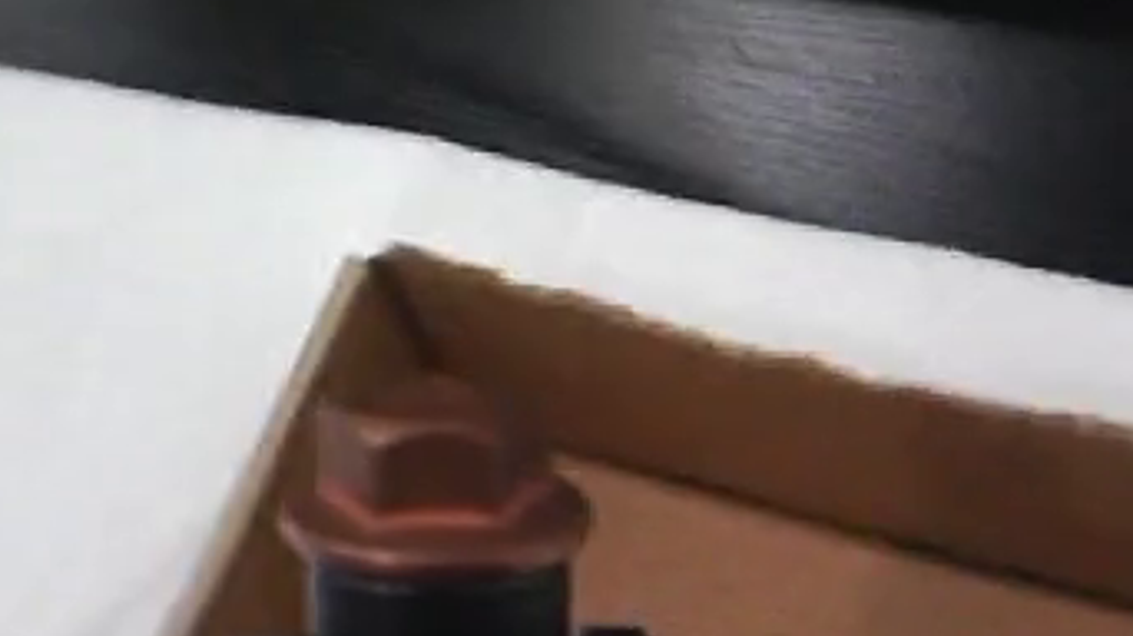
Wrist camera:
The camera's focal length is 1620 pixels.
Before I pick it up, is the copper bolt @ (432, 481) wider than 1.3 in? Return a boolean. false
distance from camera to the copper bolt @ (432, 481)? 4.1 in
